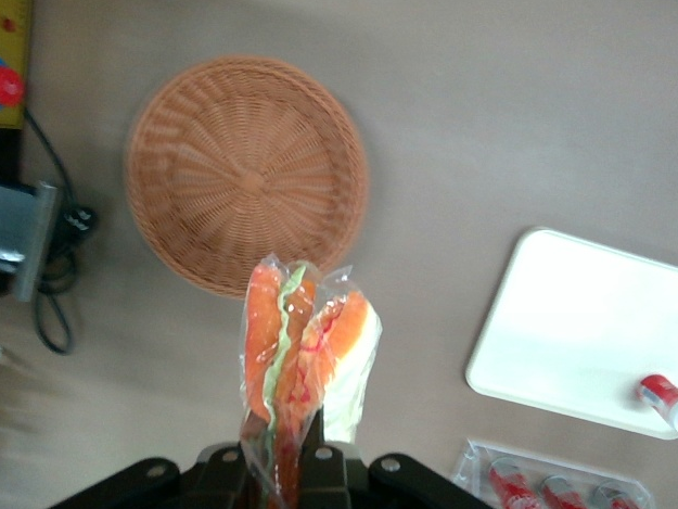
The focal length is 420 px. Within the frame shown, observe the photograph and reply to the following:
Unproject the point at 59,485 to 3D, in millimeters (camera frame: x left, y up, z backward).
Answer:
(455, -376, -683)

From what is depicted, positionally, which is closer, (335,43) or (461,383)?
(335,43)

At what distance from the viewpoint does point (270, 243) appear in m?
0.574

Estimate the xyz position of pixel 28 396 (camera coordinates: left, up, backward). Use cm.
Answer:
(47.4, -21.7, -64.2)

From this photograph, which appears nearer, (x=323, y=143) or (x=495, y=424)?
(x=323, y=143)

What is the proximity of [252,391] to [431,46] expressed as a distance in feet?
1.673

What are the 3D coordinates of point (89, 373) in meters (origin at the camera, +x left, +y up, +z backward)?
(0.377, -0.180, -0.633)

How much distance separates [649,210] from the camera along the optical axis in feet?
1.890

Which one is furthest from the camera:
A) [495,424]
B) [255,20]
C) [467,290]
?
[495,424]

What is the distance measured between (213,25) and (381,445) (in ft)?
2.113

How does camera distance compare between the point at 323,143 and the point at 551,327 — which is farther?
the point at 551,327

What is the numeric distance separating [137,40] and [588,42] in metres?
0.563

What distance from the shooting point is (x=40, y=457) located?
0.669 metres

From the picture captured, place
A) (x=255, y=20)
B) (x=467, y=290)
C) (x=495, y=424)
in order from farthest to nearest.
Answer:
1. (x=495, y=424)
2. (x=467, y=290)
3. (x=255, y=20)

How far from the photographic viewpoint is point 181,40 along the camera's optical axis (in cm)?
52.2

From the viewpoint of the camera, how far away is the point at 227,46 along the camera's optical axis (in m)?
0.524

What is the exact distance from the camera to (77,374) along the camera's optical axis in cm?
63.4

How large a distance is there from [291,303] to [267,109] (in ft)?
1.356

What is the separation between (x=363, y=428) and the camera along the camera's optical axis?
2.158ft

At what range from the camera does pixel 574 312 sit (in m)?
0.609

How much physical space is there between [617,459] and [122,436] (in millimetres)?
800

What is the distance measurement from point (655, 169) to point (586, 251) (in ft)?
0.453

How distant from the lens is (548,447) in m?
0.669
